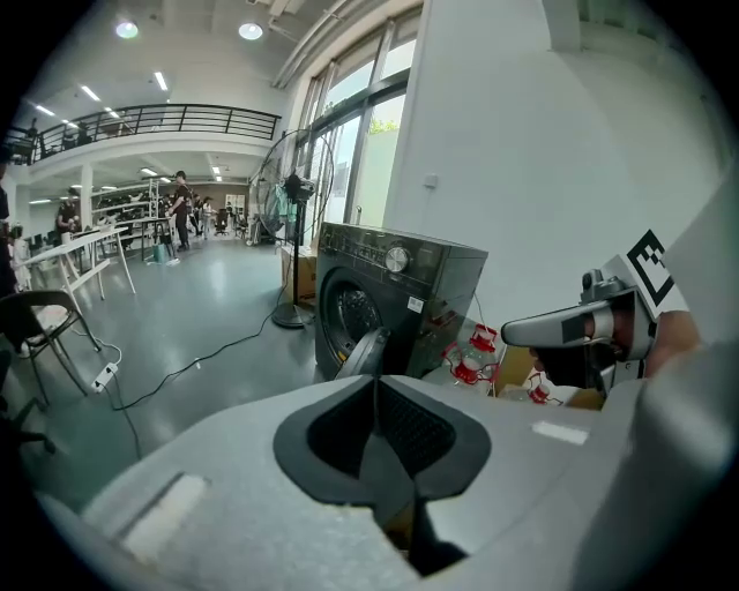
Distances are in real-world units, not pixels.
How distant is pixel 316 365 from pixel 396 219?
1.184 metres

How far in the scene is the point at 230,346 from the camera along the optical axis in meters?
0.955

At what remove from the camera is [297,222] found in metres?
1.172

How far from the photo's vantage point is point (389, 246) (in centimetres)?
45.0

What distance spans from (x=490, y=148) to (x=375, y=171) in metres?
1.277

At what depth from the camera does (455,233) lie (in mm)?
996

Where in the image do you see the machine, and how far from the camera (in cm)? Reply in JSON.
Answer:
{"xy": [400, 296], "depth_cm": 45.2}

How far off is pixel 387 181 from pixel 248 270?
84.96 inches

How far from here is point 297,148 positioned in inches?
119.43

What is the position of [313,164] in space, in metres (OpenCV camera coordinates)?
(-1.020, -2.268, 2.608)

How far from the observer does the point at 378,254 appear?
1.579ft

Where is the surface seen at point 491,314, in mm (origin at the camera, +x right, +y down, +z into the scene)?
(703, 132, 901)

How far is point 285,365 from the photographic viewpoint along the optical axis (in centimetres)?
95.8

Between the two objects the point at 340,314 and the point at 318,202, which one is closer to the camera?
the point at 340,314

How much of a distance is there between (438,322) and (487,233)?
72.1 cm

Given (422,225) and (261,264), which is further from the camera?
(261,264)

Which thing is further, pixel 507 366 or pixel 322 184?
pixel 322 184

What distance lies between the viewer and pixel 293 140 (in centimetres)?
294.6
